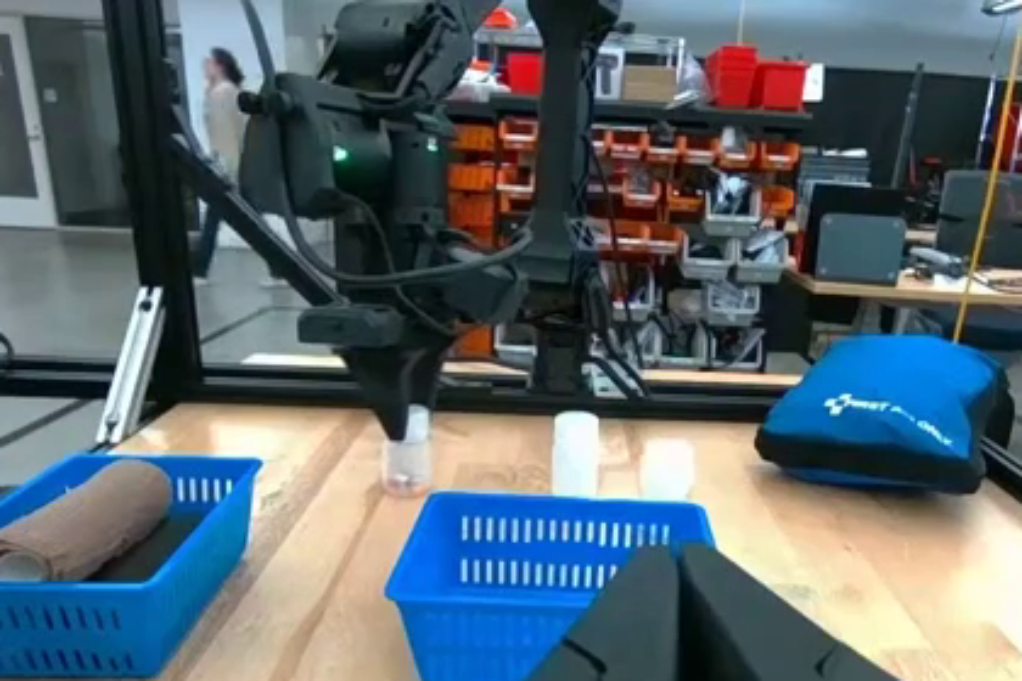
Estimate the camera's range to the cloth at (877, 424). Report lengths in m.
about 0.579 metres
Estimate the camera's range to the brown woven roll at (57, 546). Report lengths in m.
about 0.340 metres
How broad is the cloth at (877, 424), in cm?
about 16.6 centimetres
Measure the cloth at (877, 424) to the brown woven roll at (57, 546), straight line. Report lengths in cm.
about 50.4 centimetres
